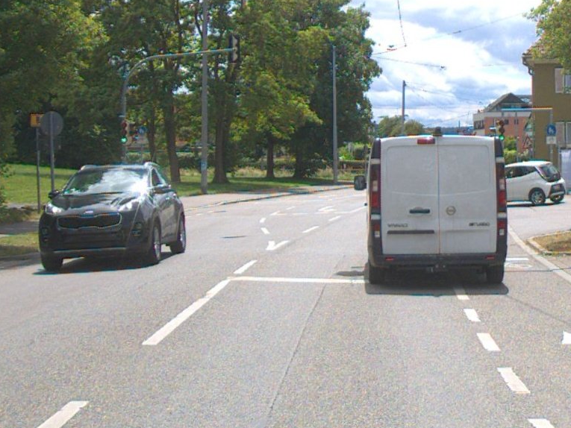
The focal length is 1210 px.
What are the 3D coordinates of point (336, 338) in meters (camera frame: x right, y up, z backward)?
(0.47, -1.09, -11.11)

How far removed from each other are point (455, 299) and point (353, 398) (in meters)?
6.23

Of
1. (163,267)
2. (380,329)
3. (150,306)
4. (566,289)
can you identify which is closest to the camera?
(380,329)

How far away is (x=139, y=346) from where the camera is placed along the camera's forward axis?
1044 cm

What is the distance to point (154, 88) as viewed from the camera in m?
74.9

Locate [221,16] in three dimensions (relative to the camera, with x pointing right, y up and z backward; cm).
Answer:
(-398, 1176, -7526)

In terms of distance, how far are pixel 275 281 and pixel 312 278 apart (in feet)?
2.74

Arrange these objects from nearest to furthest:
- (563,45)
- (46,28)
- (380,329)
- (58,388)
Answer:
(58,388) → (380,329) → (563,45) → (46,28)

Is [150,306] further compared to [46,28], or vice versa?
[46,28]

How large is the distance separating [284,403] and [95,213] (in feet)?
41.0

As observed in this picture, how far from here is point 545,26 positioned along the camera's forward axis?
2300 centimetres

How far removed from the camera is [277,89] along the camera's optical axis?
76.3 m

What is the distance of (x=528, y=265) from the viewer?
1876 cm

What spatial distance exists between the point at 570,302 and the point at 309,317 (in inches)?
130

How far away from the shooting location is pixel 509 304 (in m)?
13.6

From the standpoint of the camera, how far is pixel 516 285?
51.9 ft

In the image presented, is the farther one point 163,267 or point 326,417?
point 163,267

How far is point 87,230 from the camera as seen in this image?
65.3 ft

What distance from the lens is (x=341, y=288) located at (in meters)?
15.5

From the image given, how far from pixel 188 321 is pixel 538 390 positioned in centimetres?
465

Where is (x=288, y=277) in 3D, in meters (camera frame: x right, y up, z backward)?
(0.05, -0.85, -16.92)

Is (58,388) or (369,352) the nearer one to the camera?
(58,388)

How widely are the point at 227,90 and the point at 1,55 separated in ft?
169
